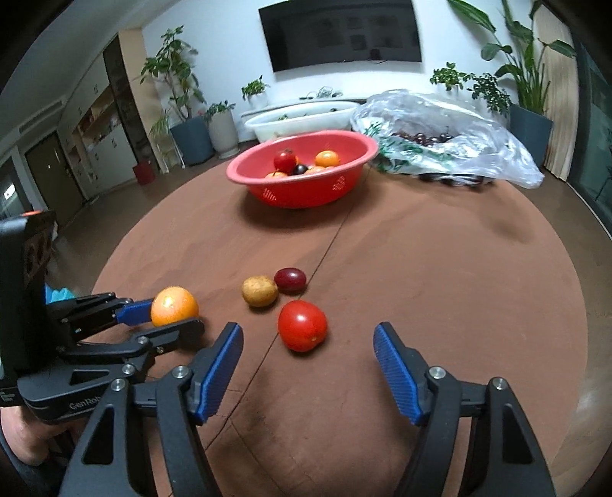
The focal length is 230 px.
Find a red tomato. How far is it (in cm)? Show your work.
Location: (302, 323)
Endpoints: (302, 300), (302, 351)
Apparent size = 351 − 300 = 51 px
Actual size ≈ 3.2 cm
Distance from the camera = focal length × actual size ÷ apparent size = 230 × 3.2 ÷ 51 = 14.4 cm
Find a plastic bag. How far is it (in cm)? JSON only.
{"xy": [481, 149], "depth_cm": 21.4}
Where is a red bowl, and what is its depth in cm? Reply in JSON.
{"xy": [305, 190], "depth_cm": 23.1}
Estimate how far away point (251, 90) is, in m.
1.614
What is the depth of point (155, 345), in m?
0.117
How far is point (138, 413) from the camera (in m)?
0.058
